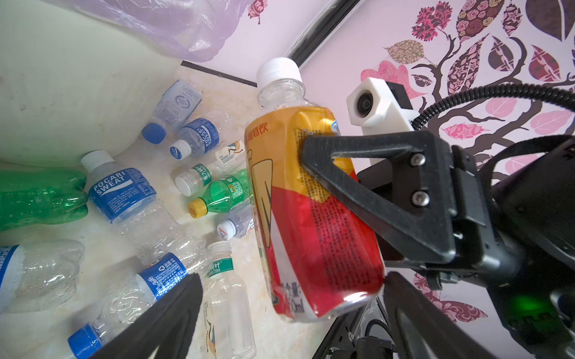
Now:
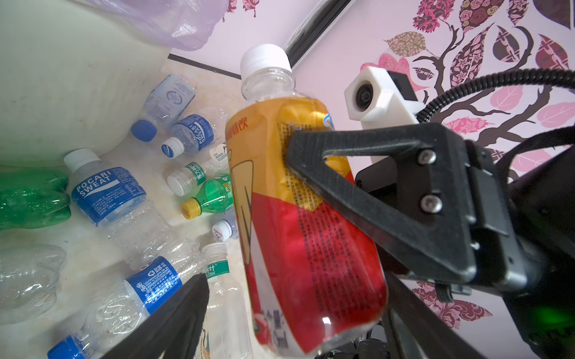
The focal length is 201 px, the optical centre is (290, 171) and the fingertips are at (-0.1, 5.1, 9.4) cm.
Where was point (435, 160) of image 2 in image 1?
[425, 162]
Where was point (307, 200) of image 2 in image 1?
[317, 193]
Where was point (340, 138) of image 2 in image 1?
[345, 142]
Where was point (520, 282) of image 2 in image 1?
[495, 265]
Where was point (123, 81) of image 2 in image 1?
[140, 89]
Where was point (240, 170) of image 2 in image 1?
[260, 167]
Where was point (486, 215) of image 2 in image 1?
[467, 209]
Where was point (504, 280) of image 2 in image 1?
[481, 262]
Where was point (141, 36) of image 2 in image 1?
[161, 50]
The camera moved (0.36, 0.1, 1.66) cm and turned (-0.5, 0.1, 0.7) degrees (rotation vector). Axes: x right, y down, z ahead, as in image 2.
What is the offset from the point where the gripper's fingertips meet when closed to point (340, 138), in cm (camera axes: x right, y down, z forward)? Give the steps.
Same point in image 1: (345, 142)
Lens distortion: small
Without the rotation = (345, 142) rotated by (0.5, -0.1, -0.7) degrees = (344, 140)
Disparity in x = 344 − 340 = 4 px, too small to triangulate
Depth ≈ 8.9 cm
Right of the camera = (x − centre x) × depth ÷ focal length = (340 − 290) × 8.9 ÷ 201 = 2.2 cm
Down from the camera = (y − centre y) × depth ÷ focal length = (138 − 171) × 8.9 ÷ 201 = -1.5 cm
Offset = (right, down, depth) − fingertips = (2.2, -1.5, 8.9) − (-0.1, 5.1, 9.4) = (2.3, -6.6, -0.5) cm
Would the fingertips close on that exact spot? no
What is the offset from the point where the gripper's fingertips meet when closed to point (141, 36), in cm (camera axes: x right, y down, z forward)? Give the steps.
Same point in image 1: (161, 50)
Lens distortion: small
Without the rotation = (161, 50) rotated by (0.5, -0.1, -0.7) degrees = (158, 49)
Disparity in x = 158 − 141 = 17 px
Pixels from centre = 158 − 290 = -132 px
Depth = (focal length × move right − pixels from centre × move ahead) ÷ disparity = (201 × 0.36 − (-132) × 1.66) ÷ 17 = (72.36 − (-219.12)) ÷ 17 = 291.48 ÷ 17 = 17.1 cm
Right of the camera ≈ -12.8 cm
Down from the camera ≈ -10.8 cm
Offset = (right, down, depth) − fingertips = (-12.8, -10.8, 17.1) − (-0.1, 5.1, 9.4) = (-12.7, -15.9, 7.7) cm
Would the fingertips close on that exact spot? no
